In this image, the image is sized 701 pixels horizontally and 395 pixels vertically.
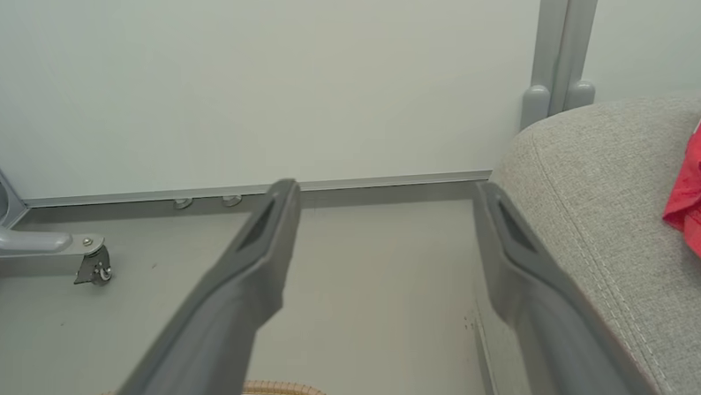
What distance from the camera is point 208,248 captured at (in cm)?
85.3

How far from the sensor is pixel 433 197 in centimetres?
89.2

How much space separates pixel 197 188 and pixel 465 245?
527mm

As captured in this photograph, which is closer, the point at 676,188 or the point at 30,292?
the point at 676,188

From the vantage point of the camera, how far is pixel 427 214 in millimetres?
850

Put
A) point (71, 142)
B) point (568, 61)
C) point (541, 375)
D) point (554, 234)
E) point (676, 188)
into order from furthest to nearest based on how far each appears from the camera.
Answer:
point (71, 142), point (568, 61), point (554, 234), point (676, 188), point (541, 375)

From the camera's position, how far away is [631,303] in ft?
0.788

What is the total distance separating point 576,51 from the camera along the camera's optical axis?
64.0 cm

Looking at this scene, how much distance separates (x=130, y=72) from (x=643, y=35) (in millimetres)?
812

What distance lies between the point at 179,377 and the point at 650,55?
79.1 cm

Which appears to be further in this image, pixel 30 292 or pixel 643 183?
pixel 30 292

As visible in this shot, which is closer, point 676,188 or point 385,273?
point 676,188

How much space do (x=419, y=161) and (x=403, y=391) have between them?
0.391m

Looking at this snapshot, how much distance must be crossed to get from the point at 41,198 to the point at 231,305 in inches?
40.54

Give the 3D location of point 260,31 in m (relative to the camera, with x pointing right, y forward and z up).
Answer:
(-0.137, 0.661, 0.255)

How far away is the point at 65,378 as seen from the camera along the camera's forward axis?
2.181 feet

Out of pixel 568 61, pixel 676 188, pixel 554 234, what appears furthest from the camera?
pixel 568 61

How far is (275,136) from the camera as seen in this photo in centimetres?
77.2

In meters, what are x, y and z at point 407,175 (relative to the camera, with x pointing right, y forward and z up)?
(0.109, 0.803, 0.042)

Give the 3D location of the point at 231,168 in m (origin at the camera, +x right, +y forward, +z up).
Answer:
(-0.222, 0.824, 0.056)

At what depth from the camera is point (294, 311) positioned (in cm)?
70.6

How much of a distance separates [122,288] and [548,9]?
0.856 meters

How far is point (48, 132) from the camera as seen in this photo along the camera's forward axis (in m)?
0.802
